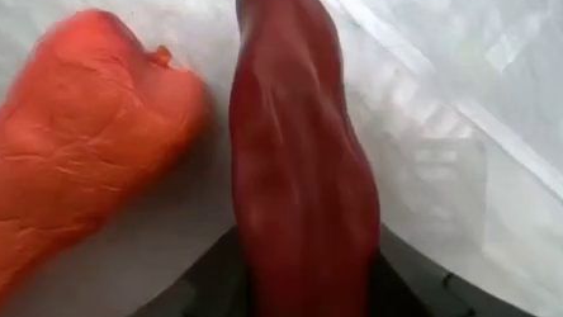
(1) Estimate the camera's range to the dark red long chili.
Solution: about 8.4 cm
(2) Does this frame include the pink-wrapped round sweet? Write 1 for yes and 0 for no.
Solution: 0
